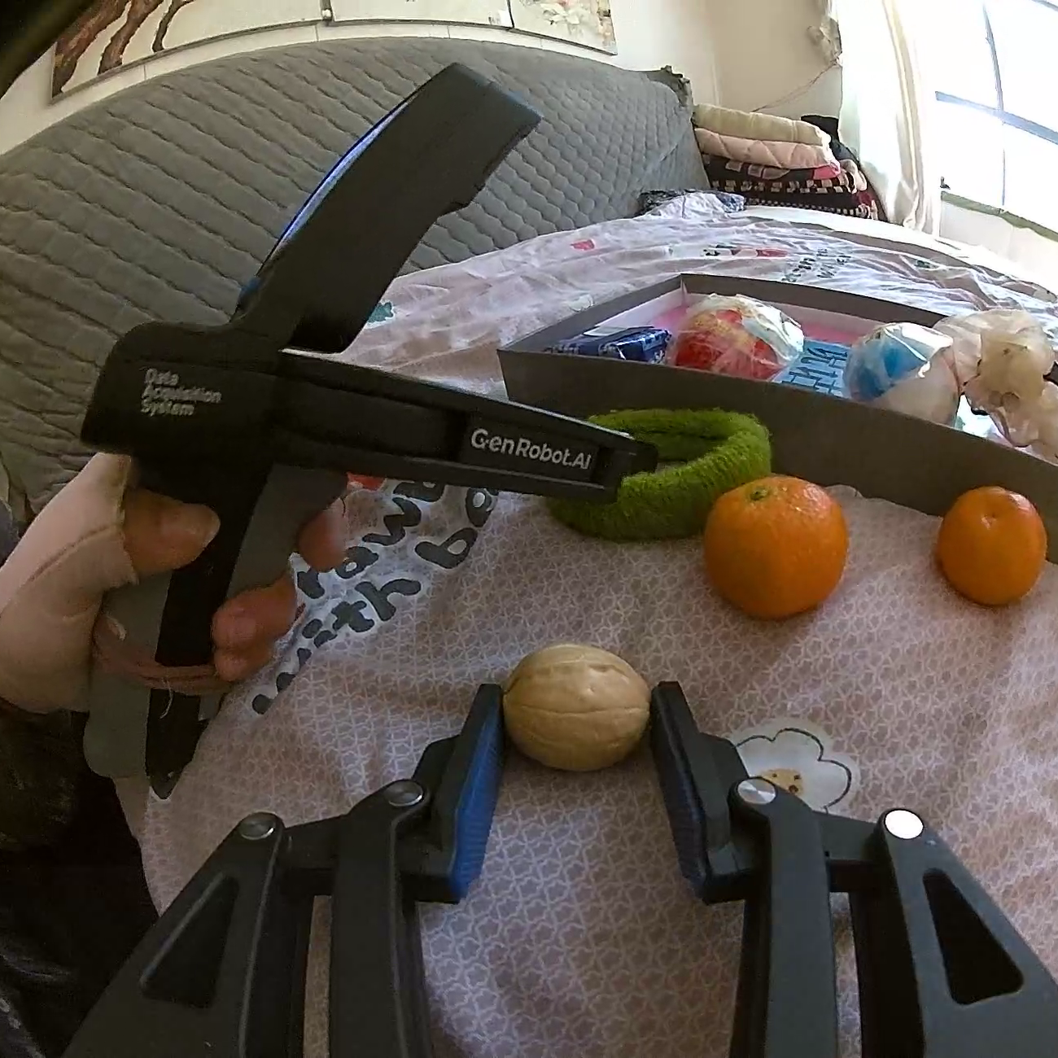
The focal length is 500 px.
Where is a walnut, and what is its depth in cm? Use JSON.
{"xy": [575, 718], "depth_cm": 10.1}
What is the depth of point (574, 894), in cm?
8.5
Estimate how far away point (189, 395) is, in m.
0.061
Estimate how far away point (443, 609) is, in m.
0.154
